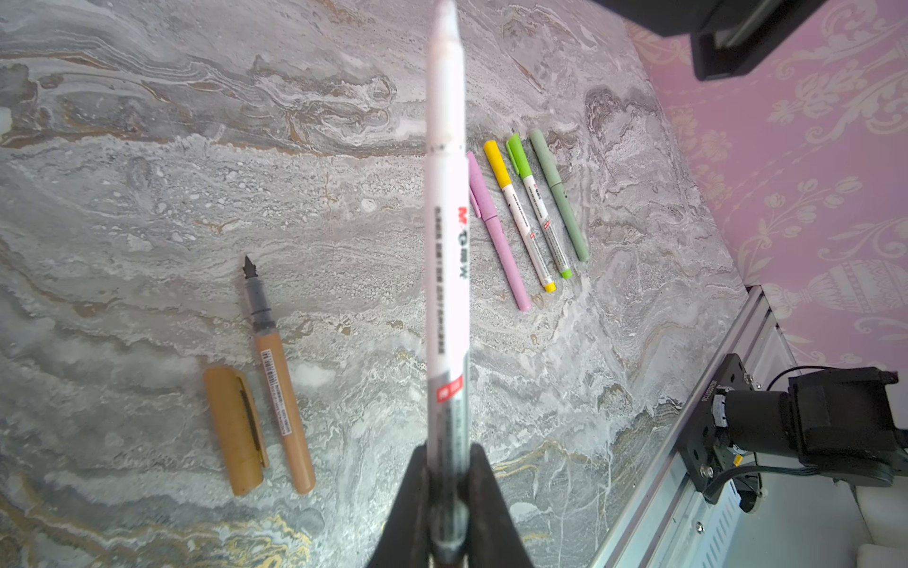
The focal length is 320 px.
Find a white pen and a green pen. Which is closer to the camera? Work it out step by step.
White pen: pixel (446, 186), depth ≈ 7.0 cm
Green pen: pixel (546, 160), depth ≈ 33.3 cm
Compare the depths: 7.0 < 33.3
Closer: white pen
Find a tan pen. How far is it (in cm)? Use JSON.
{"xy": [269, 346], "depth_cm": 17.1}
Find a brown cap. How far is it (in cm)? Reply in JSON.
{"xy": [231, 403], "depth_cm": 15.8}
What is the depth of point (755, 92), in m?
0.500
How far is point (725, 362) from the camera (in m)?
0.431
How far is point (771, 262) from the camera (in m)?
0.553
